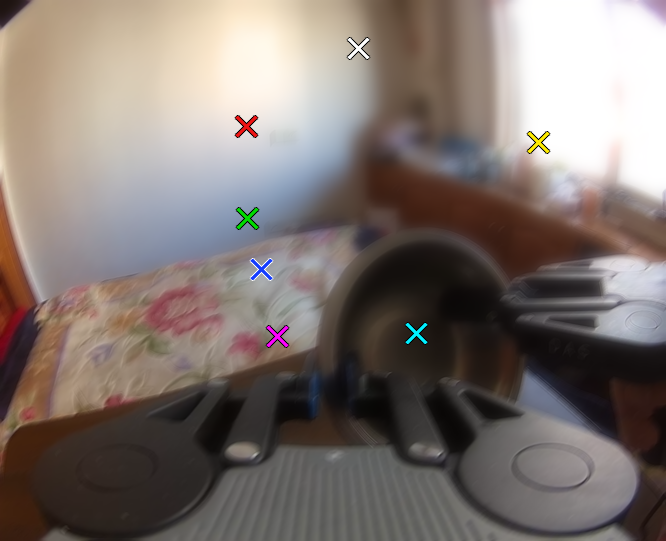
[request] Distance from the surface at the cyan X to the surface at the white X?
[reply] approx. 7 feet
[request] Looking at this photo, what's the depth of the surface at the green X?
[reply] approx. 6 feet
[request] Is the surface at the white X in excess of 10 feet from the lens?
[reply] no
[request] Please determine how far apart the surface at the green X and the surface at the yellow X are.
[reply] approx. 6 feet
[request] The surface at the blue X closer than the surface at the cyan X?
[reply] no
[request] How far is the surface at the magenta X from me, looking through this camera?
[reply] approx. 3 feet
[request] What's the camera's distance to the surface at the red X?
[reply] approx. 5 feet
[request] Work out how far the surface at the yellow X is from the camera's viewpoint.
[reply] approx. 4 feet
